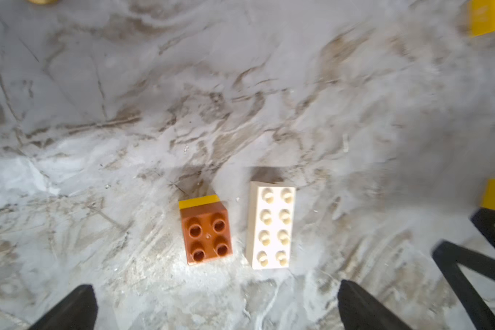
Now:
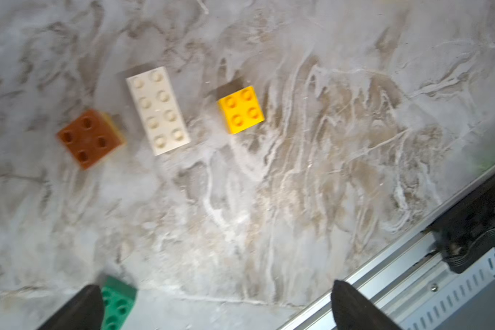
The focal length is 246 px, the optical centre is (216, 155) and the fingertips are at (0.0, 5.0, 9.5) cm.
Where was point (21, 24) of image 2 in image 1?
[187, 78]
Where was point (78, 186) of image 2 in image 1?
[155, 252]
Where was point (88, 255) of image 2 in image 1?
[127, 322]
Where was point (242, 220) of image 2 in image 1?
out of view
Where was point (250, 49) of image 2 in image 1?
[364, 200]
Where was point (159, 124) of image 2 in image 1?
[270, 241]
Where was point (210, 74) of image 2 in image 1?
[321, 205]
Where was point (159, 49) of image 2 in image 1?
[291, 162]
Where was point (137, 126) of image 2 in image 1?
[239, 221]
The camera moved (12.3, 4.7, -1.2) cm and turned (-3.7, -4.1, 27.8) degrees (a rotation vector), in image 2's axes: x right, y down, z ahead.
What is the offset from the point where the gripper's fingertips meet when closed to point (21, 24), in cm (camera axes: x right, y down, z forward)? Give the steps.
In image 1: (187, 78)
Lens distortion: small
Corrected for the turn = (187, 78) rotated by (3.7, 4.1, -27.8) degrees = (167, 80)
Shift in x = 167 - 21 = 146 px
Pixels from centre = 167 - 216 = -49 px
Depth = (focal length * move right - pixels from centre * move ahead) / shift = (246 * 12.3 - (-49) * (-1.2)) / 146 = (3025.8 - 58.8) / 146 = 2967 / 146 = 20.3 cm
Right of the camera ≈ -16.1 cm
Down from the camera ≈ -10.2 cm
From the fingertips = (right, down, depth) - fingertips = (-16.1, -10.2, 20.3) - (0.0, 5.0, 9.5) = (-16.1, -15.2, 10.8) cm
Is that point where the fingertips would close? no
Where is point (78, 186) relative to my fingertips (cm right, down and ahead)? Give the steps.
In image 1: (155, 252)
Lens distortion: small
Corrected for the turn = (155, 252) rotated by (3.7, 4.1, -27.8) degrees = (221, 246)
Shift in x = 221 - 78 = 143 px
Pixels from centre = 221 - 216 = 5 px
Depth = (focal length * move right - pixels from centre * move ahead) / shift = (246 * 12.3 - 5 * (-1.2)) / 143 = (3025.8 - (-6)) / 143 = 3031.8 / 143 = 21.2 cm
Right of the camera ≈ -11.9 cm
Down from the camera ≈ 2.4 cm
From the fingertips = (right, down, depth) - fingertips = (-11.9, 2.4, 21.2) - (0.0, 5.0, 9.5) = (-11.9, -2.6, 11.7) cm
Is that point where the fingertips would close? no
